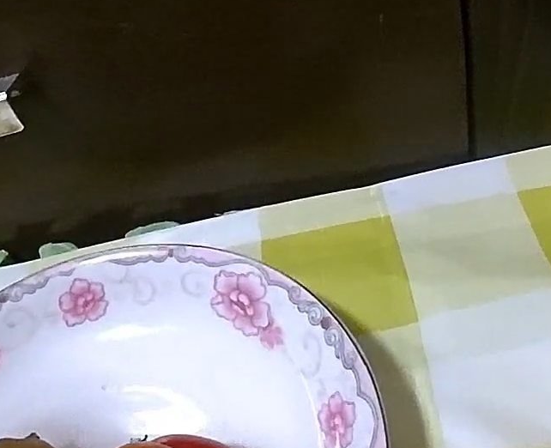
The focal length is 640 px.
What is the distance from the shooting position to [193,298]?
23.0cm

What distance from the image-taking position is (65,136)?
27.2cm

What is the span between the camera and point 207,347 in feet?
0.732

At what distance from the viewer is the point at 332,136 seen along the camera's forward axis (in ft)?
0.898

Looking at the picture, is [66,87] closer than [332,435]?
No

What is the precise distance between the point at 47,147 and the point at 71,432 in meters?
0.131

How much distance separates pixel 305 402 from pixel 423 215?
0.340 feet

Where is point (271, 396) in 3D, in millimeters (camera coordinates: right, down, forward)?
(-1, 56, 204)

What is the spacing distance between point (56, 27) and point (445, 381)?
0.647 ft

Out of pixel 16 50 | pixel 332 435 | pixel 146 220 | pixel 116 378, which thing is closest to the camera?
pixel 332 435

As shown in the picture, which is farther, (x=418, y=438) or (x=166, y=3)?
(x=166, y=3)

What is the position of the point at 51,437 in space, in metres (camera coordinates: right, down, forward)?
(-0.080, 0.076, 0.211)

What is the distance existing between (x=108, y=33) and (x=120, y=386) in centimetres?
13.8

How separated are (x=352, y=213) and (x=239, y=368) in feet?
0.298

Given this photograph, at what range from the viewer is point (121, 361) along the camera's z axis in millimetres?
228

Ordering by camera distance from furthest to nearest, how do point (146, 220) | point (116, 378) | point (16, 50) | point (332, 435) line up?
point (146, 220) → point (16, 50) → point (116, 378) → point (332, 435)

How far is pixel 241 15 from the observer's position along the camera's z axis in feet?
0.788

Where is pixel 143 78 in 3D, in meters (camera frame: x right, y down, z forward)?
(-0.052, -0.061, 0.256)

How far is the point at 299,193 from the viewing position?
29.2 centimetres

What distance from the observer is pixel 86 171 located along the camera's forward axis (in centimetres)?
28.3

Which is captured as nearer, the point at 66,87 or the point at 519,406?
the point at 519,406

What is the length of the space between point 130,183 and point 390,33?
0.134 m

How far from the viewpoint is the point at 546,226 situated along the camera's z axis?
0.245 meters
